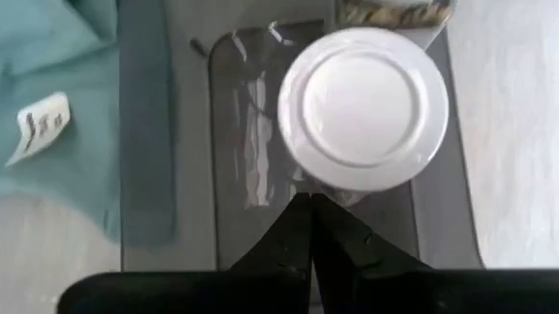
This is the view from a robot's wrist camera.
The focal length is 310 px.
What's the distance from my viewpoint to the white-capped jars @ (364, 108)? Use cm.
10.4 cm

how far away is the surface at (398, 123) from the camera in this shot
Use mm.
104 mm

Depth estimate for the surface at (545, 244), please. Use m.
0.173 m

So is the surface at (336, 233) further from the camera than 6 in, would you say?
No

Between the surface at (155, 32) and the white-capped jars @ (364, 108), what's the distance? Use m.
0.167 m

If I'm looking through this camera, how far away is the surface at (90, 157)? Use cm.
18.8 cm

